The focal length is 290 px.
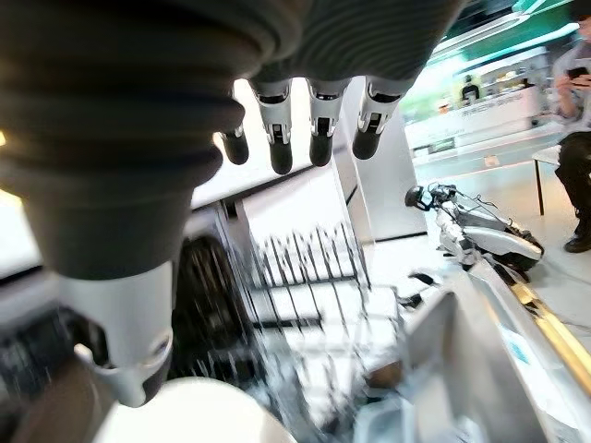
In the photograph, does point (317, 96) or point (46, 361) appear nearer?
point (317, 96)

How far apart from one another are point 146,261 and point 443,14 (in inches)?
4.06

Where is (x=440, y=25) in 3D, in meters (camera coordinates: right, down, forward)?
(0.044, -0.058, 0.080)

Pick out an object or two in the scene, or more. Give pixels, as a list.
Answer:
- person [577, 138]

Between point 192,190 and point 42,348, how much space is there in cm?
29.7

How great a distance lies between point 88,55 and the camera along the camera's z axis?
0.151 feet

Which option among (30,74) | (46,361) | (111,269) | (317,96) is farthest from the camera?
(46,361)

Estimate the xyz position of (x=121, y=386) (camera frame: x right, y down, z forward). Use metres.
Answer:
(-0.055, 0.052, 0.101)

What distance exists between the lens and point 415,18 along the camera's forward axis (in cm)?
7.7

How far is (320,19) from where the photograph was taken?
0.074 metres

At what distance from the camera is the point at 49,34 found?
43 millimetres

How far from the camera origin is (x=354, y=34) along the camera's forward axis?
0.262 ft

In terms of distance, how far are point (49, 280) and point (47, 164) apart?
29.0 centimetres

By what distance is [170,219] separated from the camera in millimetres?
75

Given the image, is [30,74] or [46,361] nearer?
[30,74]

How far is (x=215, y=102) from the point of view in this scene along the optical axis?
2.54 inches

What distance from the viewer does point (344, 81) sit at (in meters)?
0.119

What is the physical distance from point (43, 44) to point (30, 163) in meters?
0.023
